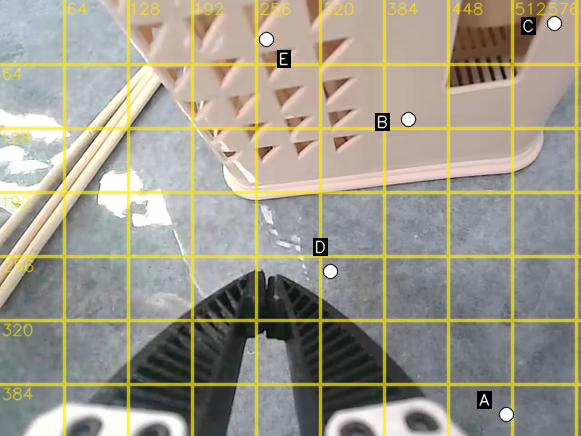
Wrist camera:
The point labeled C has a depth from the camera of 11.1cm.
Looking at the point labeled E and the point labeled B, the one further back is the point labeled B.
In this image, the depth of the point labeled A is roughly 14.3cm.
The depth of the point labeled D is 17.7cm.
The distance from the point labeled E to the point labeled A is 14.6cm.
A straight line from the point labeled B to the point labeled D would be 7.1cm long.
